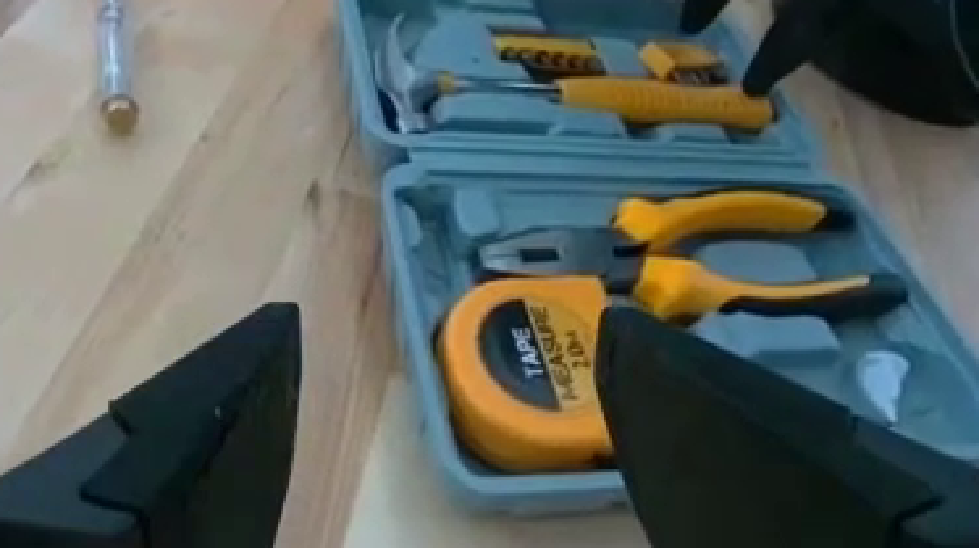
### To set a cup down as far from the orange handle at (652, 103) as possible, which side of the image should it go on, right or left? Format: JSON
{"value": "left"}

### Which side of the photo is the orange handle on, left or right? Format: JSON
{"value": "right"}

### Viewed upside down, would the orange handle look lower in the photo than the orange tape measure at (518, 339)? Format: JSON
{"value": "yes"}

